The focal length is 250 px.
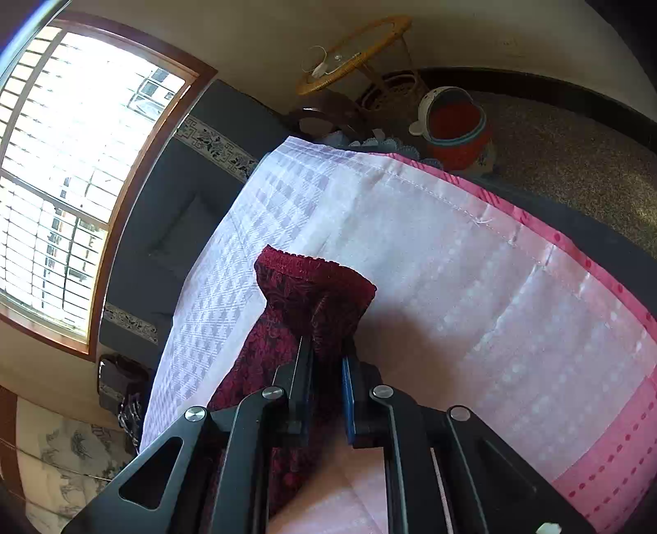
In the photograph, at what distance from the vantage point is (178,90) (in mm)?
836

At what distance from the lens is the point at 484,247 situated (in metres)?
0.121

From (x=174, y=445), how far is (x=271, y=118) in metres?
1.106

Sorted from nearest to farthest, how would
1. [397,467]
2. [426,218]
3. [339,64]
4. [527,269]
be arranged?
[397,467]
[527,269]
[426,218]
[339,64]

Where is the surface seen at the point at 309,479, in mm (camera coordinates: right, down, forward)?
(-14, 145, 141)

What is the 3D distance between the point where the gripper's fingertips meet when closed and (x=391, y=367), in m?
0.039

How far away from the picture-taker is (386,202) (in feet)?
0.592

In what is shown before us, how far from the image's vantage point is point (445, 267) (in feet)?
0.444

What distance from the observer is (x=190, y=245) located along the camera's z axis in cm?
90.5

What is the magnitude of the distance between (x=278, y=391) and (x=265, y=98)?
50.97 inches

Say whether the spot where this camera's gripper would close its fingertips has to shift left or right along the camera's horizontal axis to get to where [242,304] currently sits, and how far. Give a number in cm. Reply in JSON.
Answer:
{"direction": "left", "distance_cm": 9.7}

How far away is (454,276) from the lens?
0.426ft

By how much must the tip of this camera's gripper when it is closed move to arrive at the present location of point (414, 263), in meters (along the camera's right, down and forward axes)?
(0.052, -0.046, 0.021)

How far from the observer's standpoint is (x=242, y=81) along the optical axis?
2.851ft

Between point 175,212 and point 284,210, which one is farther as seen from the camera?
point 175,212

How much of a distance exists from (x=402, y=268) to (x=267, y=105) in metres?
1.219

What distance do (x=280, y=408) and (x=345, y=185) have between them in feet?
0.648

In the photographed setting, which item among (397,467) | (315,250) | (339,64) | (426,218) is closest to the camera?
(397,467)

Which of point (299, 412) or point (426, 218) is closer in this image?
point (299, 412)

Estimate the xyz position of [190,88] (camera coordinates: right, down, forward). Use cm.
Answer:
(-63.6, -88.0, 78.7)

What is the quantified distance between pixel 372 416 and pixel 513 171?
2.422 feet

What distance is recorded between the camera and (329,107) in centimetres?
67.5

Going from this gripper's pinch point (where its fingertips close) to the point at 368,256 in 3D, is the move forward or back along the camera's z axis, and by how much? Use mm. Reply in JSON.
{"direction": "forward", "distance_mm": 48}

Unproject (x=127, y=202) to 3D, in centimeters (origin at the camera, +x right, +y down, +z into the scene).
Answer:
(-96.9, -37.0, 89.4)

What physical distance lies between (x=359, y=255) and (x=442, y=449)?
5.66 inches

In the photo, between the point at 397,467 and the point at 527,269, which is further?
the point at 527,269

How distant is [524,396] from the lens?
0.272 feet
